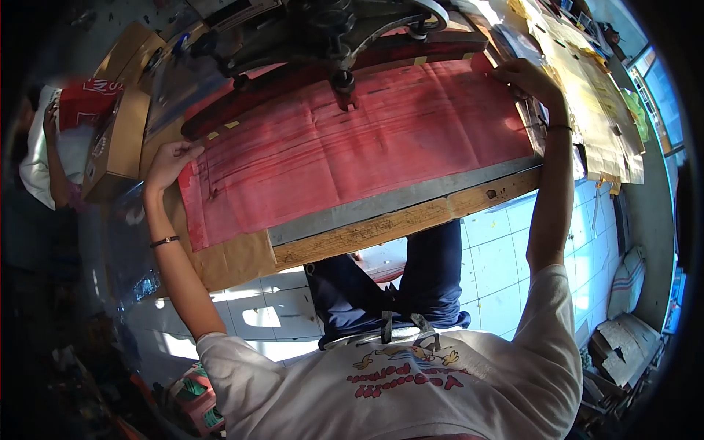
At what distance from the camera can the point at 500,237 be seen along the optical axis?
3.394 ft

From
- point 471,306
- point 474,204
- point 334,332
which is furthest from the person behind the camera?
point 471,306

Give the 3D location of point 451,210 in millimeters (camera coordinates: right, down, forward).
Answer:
(139, -8, 277)

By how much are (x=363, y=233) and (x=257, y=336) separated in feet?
4.13

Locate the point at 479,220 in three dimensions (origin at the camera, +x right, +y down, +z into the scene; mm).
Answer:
(708, 21, 1060)

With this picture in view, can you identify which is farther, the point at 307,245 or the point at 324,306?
the point at 324,306

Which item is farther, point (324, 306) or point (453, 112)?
point (324, 306)

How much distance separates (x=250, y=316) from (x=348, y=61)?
4.522ft

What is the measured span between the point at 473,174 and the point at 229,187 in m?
0.36

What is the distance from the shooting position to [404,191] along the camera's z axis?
0.934 feet

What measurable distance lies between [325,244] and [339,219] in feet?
0.12

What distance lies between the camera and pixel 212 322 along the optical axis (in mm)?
277

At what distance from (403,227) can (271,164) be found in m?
0.21

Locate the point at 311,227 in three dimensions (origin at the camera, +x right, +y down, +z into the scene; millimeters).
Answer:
(-47, 15, 296)

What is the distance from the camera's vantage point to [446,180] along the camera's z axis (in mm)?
278

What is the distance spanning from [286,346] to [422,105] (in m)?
1.28

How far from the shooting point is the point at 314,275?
22.13 inches

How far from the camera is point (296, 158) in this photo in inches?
12.17

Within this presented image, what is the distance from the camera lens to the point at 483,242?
105.3cm

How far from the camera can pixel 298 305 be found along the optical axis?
115.6 cm

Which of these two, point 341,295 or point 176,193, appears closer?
point 176,193

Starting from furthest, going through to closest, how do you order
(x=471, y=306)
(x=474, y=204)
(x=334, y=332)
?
(x=471, y=306)
(x=334, y=332)
(x=474, y=204)

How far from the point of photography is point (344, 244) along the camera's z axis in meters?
0.29
